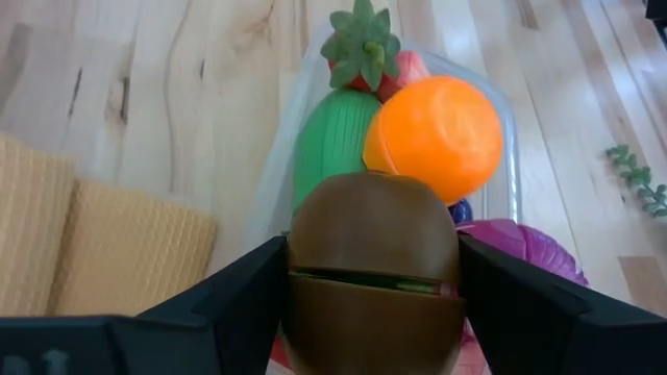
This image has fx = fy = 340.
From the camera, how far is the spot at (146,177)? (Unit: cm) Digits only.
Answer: 16.0
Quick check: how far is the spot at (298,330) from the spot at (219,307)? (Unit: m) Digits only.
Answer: 0.029
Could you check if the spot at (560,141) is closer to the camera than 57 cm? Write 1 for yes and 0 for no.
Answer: 1
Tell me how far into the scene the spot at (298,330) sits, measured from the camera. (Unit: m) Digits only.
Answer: 0.084
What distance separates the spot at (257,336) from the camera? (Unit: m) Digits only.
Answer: 0.078
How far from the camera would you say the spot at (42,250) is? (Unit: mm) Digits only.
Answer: 115
